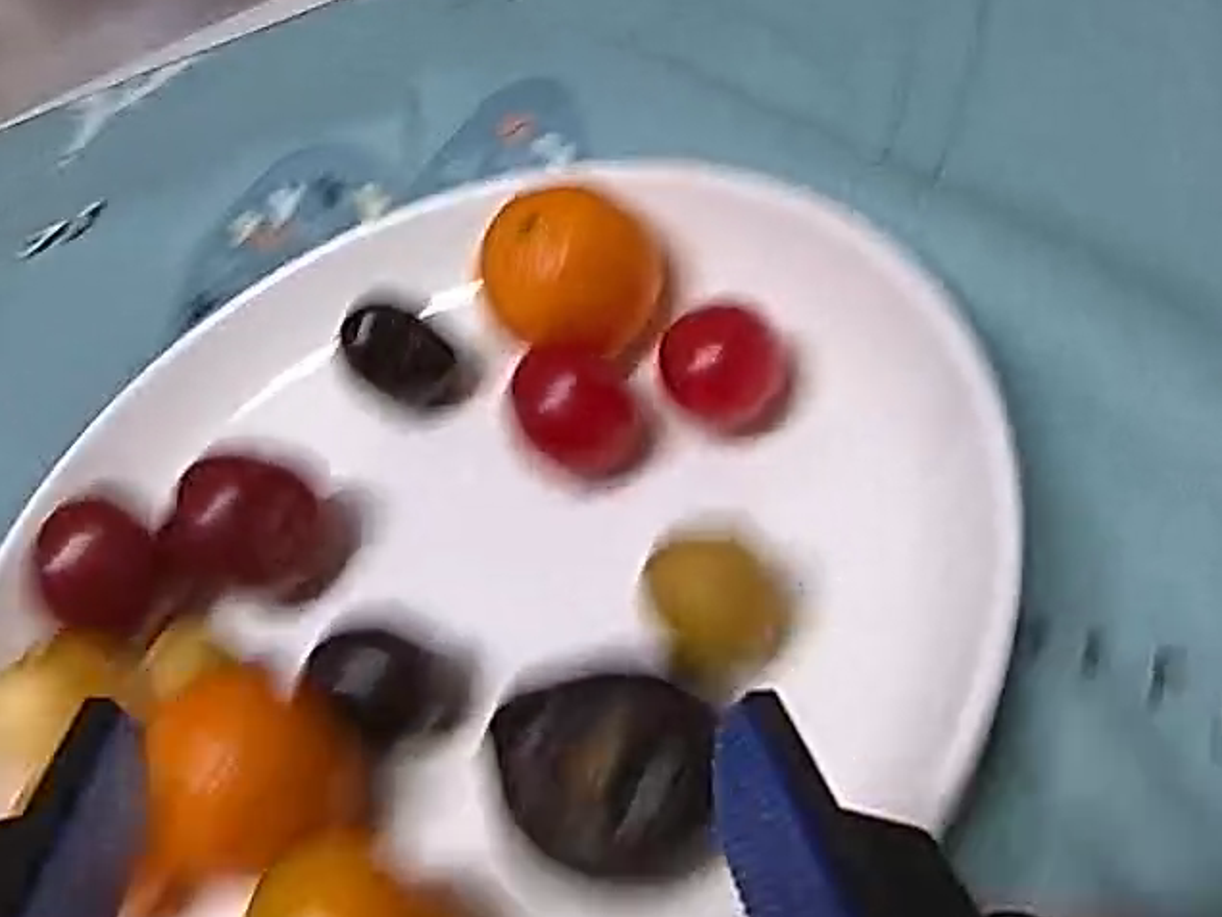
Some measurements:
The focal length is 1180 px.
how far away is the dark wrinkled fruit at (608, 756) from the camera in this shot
19.1 cm
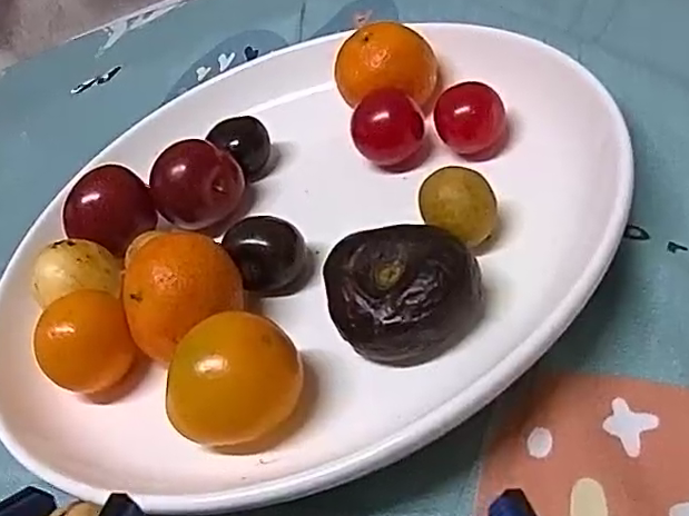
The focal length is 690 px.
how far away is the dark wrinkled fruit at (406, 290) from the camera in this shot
19.3 cm
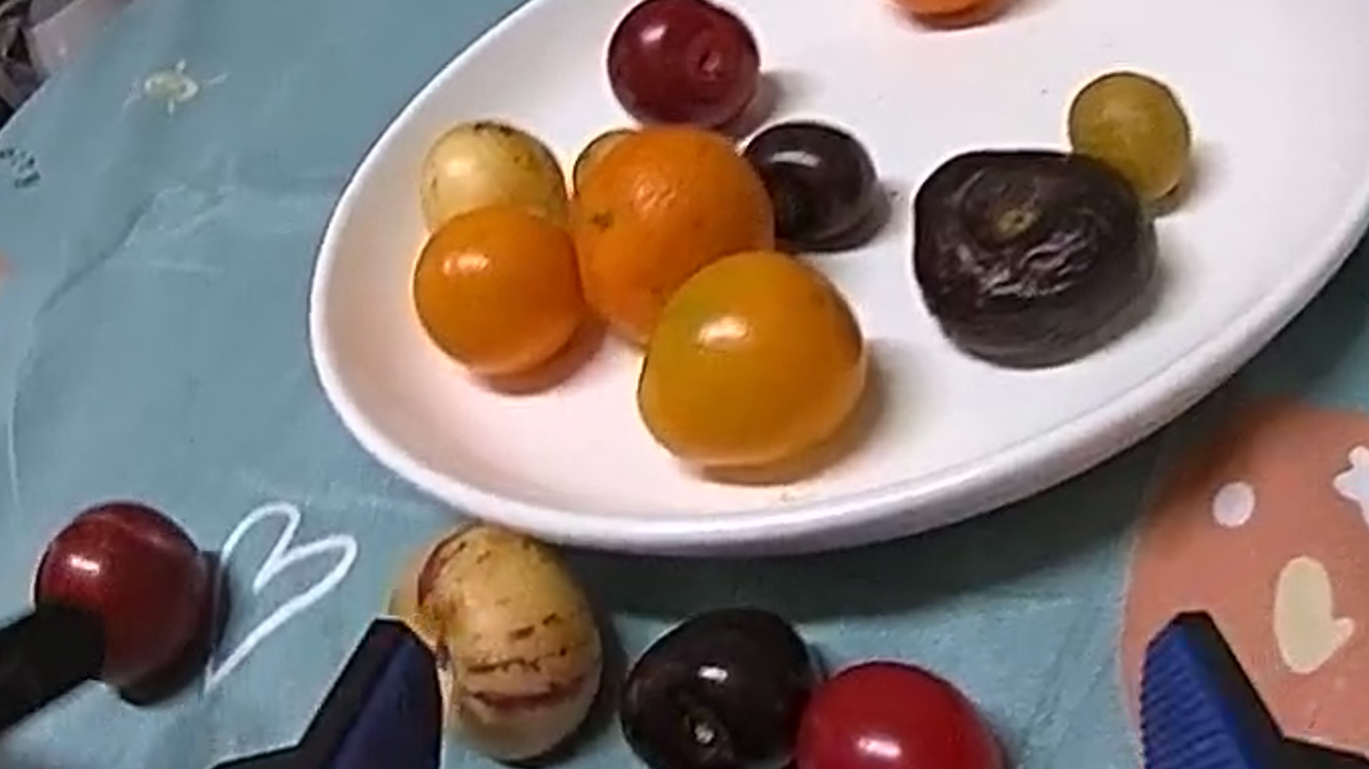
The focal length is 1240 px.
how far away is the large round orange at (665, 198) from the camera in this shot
24.2 cm
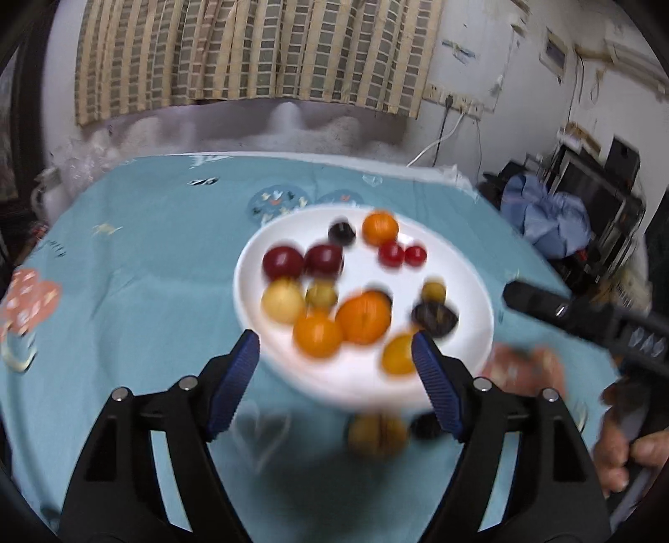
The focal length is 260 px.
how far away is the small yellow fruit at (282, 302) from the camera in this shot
18.8 cm
